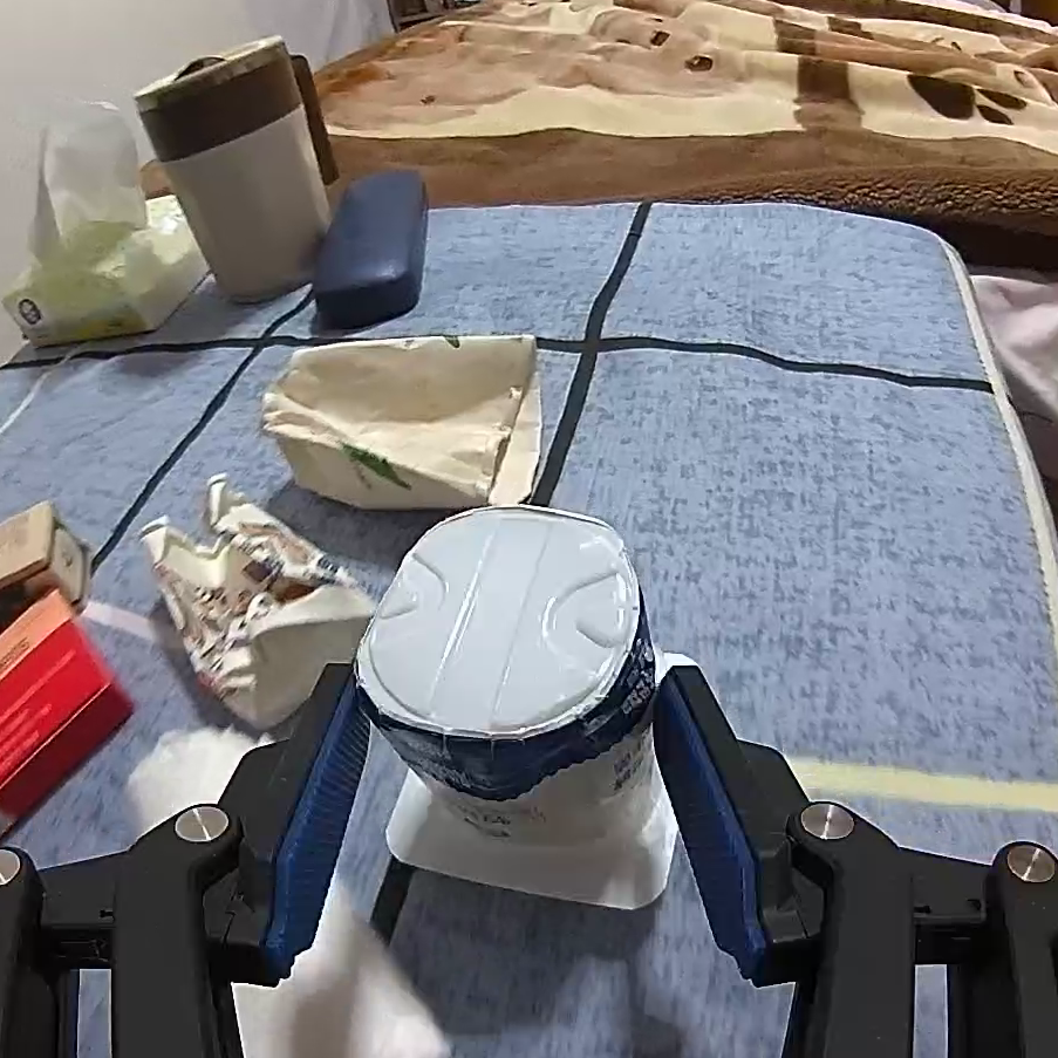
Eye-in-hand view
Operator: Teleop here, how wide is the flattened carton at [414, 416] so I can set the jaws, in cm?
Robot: about 9.8 cm
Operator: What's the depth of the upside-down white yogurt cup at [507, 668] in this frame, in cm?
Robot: about 10.1 cm
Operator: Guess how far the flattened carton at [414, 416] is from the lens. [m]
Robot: about 0.259 m
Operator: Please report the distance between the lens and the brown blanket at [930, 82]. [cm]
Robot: about 60.5 cm
